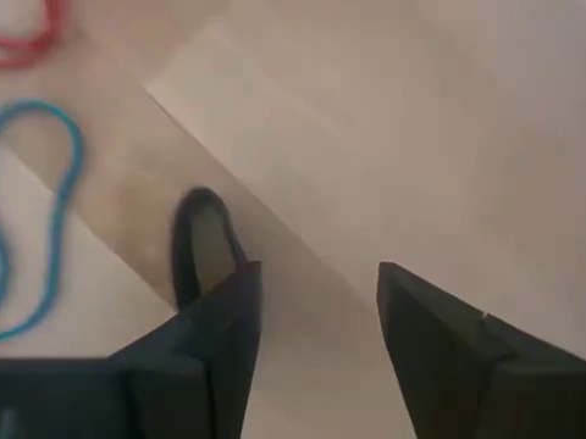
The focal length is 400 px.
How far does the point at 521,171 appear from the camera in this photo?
0.479 feet

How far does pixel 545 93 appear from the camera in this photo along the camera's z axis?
0.149 m

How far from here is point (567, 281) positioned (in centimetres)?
14.5

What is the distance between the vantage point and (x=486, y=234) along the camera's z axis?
0.469 ft

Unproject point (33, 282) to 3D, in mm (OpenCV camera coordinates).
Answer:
(-86, 21, 127)

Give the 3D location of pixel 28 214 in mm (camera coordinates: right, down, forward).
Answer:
(-89, -2, 129)

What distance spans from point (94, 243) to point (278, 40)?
0.312 ft

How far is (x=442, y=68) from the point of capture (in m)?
0.146

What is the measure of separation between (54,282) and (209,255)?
5.2cm

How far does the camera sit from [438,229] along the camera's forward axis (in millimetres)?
142

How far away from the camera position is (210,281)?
13.3cm

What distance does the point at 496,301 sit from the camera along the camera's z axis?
0.142 metres

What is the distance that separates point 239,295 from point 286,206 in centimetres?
6.2

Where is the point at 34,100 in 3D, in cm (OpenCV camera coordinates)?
(-8.8, -4.1, 13.2)

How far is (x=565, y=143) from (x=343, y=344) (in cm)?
11.0

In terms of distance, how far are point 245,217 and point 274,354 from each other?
0.047 metres

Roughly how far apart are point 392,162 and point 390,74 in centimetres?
3.2

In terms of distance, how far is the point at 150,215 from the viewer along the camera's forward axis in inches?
5.22
